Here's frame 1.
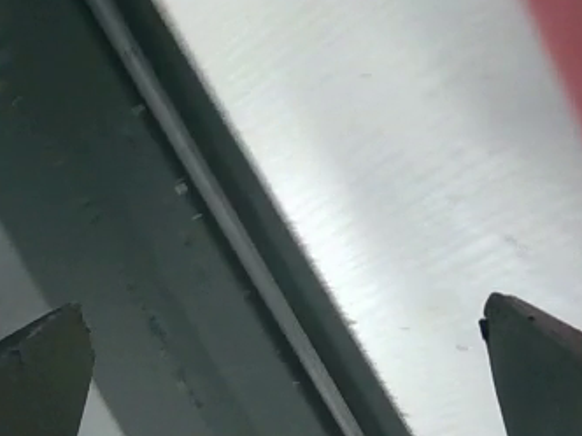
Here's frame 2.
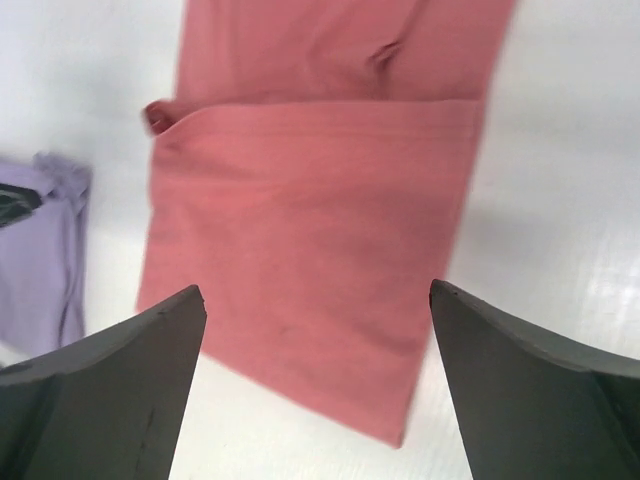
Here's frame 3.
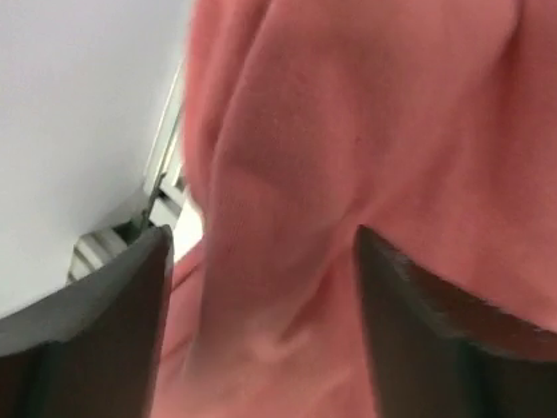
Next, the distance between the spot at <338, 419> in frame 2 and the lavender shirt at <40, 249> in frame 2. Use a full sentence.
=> The distance from the spot at <338, 419> in frame 2 to the lavender shirt at <40, 249> in frame 2 is 368 millimeters.
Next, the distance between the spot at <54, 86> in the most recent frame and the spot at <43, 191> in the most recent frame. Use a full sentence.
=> The 3D distance between the spot at <54, 86> in the most recent frame and the spot at <43, 191> in the most recent frame comes to 92 millimeters.
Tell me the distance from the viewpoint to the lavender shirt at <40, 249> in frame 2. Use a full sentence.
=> Relative to the camera, the lavender shirt at <40, 249> in frame 2 sits at a depth of 423 millimeters.
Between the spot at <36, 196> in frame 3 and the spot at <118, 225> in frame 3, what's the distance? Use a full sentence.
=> Going straight from the spot at <36, 196> in frame 3 to the spot at <118, 225> in frame 3 covers 75 millimeters.
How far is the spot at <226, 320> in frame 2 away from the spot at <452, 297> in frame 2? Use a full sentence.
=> From the spot at <226, 320> in frame 2 to the spot at <452, 297> in frame 2 it is 245 millimeters.
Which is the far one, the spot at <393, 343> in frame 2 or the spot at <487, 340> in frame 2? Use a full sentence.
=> For the spot at <393, 343> in frame 2 versus the spot at <487, 340> in frame 2, the deeper object is the spot at <393, 343> in frame 2.
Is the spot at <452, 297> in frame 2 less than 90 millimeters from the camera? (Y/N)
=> N
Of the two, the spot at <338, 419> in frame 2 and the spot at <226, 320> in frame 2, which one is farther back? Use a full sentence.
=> Of the spot at <338, 419> in frame 2 and the spot at <226, 320> in frame 2, the one farther from the camera is the spot at <226, 320> in frame 2.
